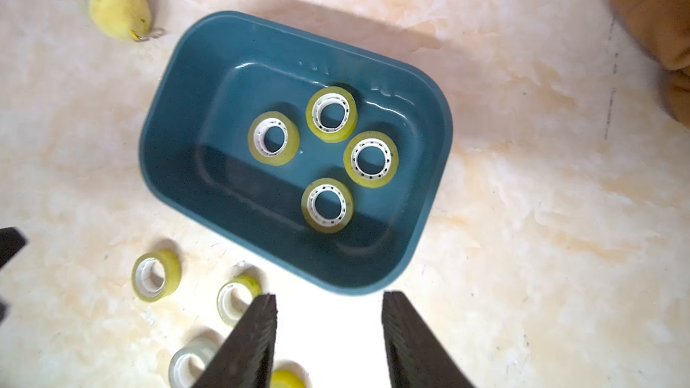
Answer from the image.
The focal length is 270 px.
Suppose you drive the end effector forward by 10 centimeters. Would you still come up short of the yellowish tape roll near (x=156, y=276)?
yes

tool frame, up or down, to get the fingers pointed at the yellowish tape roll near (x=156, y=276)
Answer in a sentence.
To aim directly at the yellowish tape roll near (x=156, y=276), the end effector must shift, in its own frame, down.

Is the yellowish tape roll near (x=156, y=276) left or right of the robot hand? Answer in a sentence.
Relative to the end effector, the yellowish tape roll near (x=156, y=276) falls on the left.

